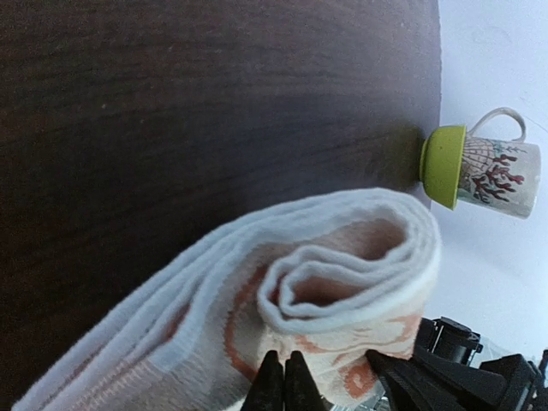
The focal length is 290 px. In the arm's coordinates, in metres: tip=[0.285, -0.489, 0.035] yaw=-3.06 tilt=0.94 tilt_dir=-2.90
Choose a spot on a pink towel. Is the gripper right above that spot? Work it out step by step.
Pink towel: at (326, 277)
Where the gripper would land: (232, 334)
Offset right in the picture ≈ 0.002 m
Offset up in the picture ≈ 0.039 m
Picture right, in the arm's axes = (cos(yaw), sin(yaw)) = (cos(-3.06), sin(-3.06)) = (-0.997, -0.082)
Picture up, in the arm's axes = (-sin(yaw), cos(yaw)) = (0.082, -0.997)
Move = offset right × picture right + offset up × picture up = 0.002 × (-0.997, -0.082) + 0.039 × (0.082, -0.997) = (0.001, -0.039) m
Target = tip + move = (0.285, -0.489) + (0.001, -0.039) = (0.286, -0.528) m
Distance to move = √(0.001² + (-0.039)²) = 0.039 m
Lined up (within 0.02 m)? 0.039 ≥ 0.02, so no
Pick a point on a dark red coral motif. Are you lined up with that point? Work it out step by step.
Dark red coral motif: at (490, 183)
Where the gripper would land: (232, 334)
Offset right in the picture ≈ 0.288 m
Offset up in the picture ≈ 0.035 m
Picture right, in the arm's axes = (cos(yaw), sin(yaw)) = (cos(-3.06), sin(-3.06)) = (-0.997, -0.082)
Picture up, in the arm's axes = (-sin(yaw), cos(yaw)) = (0.082, -0.997)
Move = offset right × picture right + offset up × picture up = 0.288 × (-0.997, -0.082) + 0.035 × (0.082, -0.997) = (-0.284, -0.059) m
Target = tip + move = (0.285, -0.489) + (-0.284, -0.059) = (0.001, -0.548) m
Distance to move = √((-0.284)² + (-0.059)²) = 0.290 m
Lined up (within 0.02 m)? 0.290 ≥ 0.02, so no
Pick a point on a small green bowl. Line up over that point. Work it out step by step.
Small green bowl: at (442, 149)
Where the gripper would land: (232, 334)
Offset right in the picture ≈ 0.285 m
Offset up in the picture ≈ 0.065 m
Picture right, in the arm's axes = (cos(yaw), sin(yaw)) = (cos(-3.06), sin(-3.06)) = (-0.997, -0.082)
Picture up, in the arm's axes = (-sin(yaw), cos(yaw)) = (0.082, -0.997)
Move = offset right × picture right + offset up × picture up = 0.285 × (-0.997, -0.082) + 0.065 × (0.082, -0.997) = (-0.279, -0.088) m
Target = tip + move = (0.285, -0.489) + (-0.279, -0.088) = (0.006, -0.577) m
Distance to move = √((-0.279)² + (-0.088)²) = 0.293 m
Lined up before the move (within 0.02 m)? 0.293 ≥ 0.02, so no
